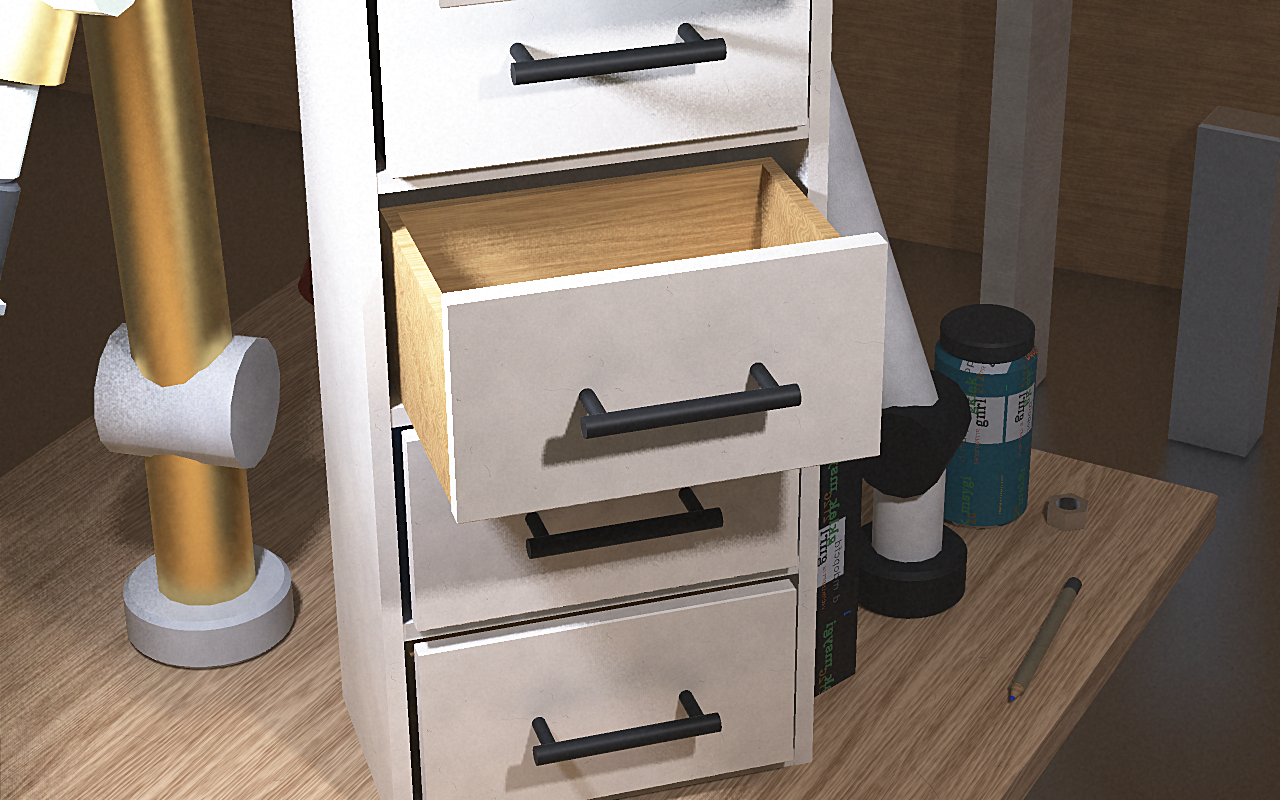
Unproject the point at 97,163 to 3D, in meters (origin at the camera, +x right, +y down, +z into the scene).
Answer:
(-0.939, -0.410, 4.734)

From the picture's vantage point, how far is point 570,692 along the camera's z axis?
1531 millimetres

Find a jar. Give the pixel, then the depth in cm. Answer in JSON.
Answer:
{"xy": [998, 412], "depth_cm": 180.2}

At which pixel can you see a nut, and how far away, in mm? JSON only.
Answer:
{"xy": [1067, 512], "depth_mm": 1844}

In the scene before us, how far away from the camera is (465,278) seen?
1.44 metres

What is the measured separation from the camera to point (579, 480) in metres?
1.33

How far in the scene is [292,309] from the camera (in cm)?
215.3

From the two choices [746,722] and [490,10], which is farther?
[746,722]

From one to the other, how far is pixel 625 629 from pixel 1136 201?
2.85m

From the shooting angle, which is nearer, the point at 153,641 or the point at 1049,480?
the point at 153,641

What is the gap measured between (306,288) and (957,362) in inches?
17.31

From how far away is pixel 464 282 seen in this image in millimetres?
1438

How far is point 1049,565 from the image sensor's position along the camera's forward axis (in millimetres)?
1811

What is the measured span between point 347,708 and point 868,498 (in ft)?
1.37

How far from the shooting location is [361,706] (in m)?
1.61

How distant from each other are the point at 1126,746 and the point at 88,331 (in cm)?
178.5

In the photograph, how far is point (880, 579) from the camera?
5.719ft

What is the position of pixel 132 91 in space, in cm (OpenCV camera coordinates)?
(-28.4, -17.3, 153.2)

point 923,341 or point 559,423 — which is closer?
point 559,423
